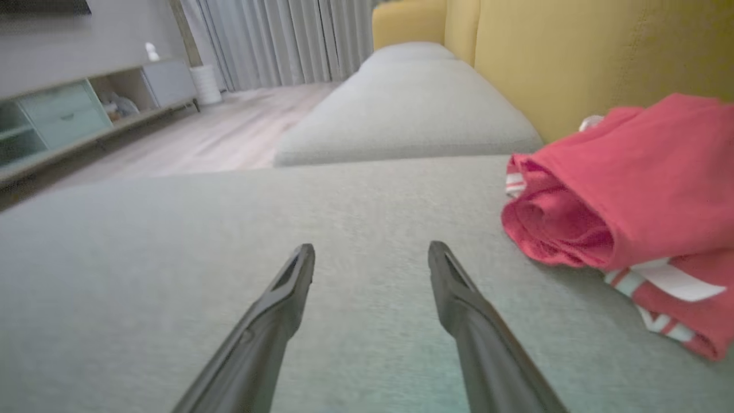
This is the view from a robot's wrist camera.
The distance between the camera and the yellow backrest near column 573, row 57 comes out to 489mm.
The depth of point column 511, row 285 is 179mm.
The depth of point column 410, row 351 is 152mm.
